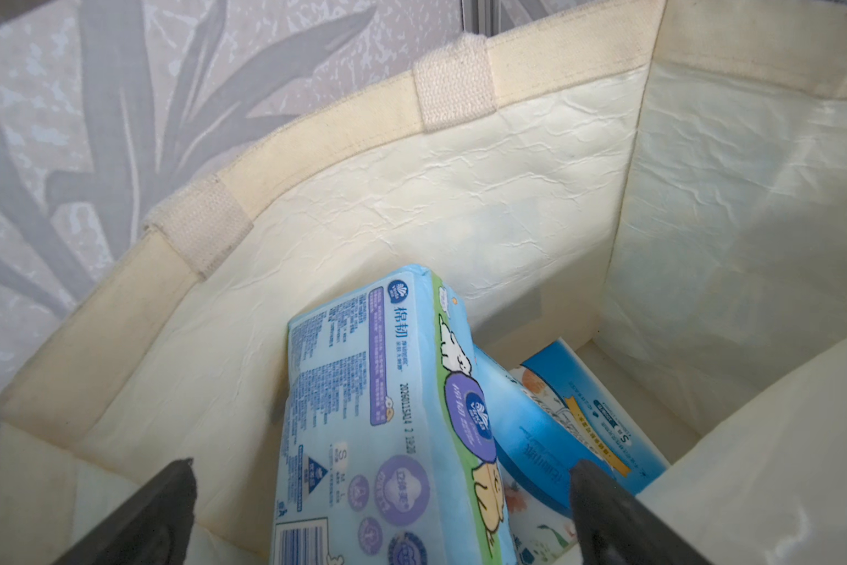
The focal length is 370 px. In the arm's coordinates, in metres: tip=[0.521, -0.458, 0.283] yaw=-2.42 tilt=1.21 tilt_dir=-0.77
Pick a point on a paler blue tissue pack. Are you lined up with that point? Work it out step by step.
Paler blue tissue pack: at (374, 417)
Going straight down, the gripper lands at: (420, 523)
Offset right in the picture ≈ -0.019 m
Offset up in the picture ≈ 0.038 m
Picture right, in the arm's axes = (cos(yaw), sin(yaw)) = (cos(-2.42), sin(-2.42)) = (-0.751, -0.661)
Picture up, in the arm's axes = (-sin(yaw), cos(yaw)) = (0.661, -0.751)
Move = offset right · picture right + offset up · picture up = -0.019 · (-0.751, -0.661) + 0.038 · (0.661, -0.751) = (0.039, -0.016) m
Goal = tip + move = (0.521, -0.458) + (0.039, -0.016) = (0.560, -0.474) m
Length of the move = √(0.039² + (-0.016)²) = 0.042 m
Lined up (within 0.02 m)? 0.042 ≥ 0.02, so no
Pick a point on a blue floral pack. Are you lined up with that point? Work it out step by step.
Blue floral pack: at (580, 417)
Going straight down, the gripper lands at: (420, 523)
Offset right in the picture ≈ 0.099 m
Offset up in the picture ≈ 0.076 m
Picture right, in the arm's axes = (cos(yaw), sin(yaw)) = (cos(-2.42), sin(-2.42)) = (-0.751, -0.661)
Picture up, in the arm's axes = (-sin(yaw), cos(yaw)) = (0.661, -0.751)
Move = offset right · picture right + offset up · picture up = 0.099 · (-0.751, -0.661) + 0.076 · (0.661, -0.751) = (-0.024, -0.123) m
Goal = tip + move = (0.521, -0.458) + (-0.024, -0.123) = (0.497, -0.581) m
Length of the move = √((-0.024)² + (-0.123)²) = 0.125 m
Lined up (within 0.02 m)? 0.125 ≥ 0.02, so no
